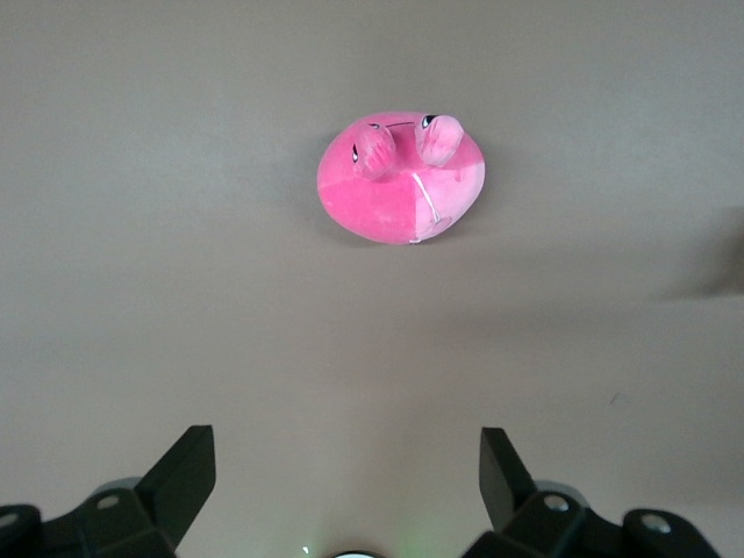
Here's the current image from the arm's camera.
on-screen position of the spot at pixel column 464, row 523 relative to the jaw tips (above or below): below
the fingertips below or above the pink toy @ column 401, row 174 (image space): below
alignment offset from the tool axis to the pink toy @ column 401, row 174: right: 3.6cm / up: 14.6cm
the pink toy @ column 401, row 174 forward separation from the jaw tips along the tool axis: 30.4cm
